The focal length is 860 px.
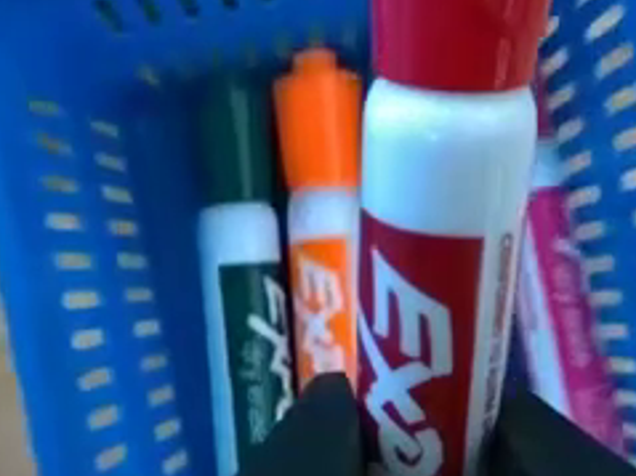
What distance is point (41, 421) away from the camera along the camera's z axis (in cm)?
12.9

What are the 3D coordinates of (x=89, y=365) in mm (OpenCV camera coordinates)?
(-37, 21, 142)

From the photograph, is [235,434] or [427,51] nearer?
[427,51]

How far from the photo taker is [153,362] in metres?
0.17

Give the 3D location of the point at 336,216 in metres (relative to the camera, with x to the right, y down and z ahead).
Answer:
(0.004, -0.004, 0.165)

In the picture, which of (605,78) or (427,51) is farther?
(605,78)

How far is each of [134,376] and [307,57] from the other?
0.07 meters

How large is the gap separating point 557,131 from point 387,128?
103mm

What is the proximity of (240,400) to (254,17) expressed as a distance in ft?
0.24

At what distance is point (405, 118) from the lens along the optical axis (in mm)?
71

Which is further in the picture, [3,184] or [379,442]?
[3,184]

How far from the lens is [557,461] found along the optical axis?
0.261 ft

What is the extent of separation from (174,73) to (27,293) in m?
0.06

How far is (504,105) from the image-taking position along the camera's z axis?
71mm

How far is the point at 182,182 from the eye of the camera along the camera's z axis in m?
0.18

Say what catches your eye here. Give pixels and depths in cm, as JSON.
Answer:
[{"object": "pink marker", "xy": [576, 339], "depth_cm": 16.6}, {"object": "blue tray", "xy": [27, 128], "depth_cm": 14.3}]

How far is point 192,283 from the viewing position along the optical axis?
17.9 centimetres

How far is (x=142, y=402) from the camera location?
0.16m
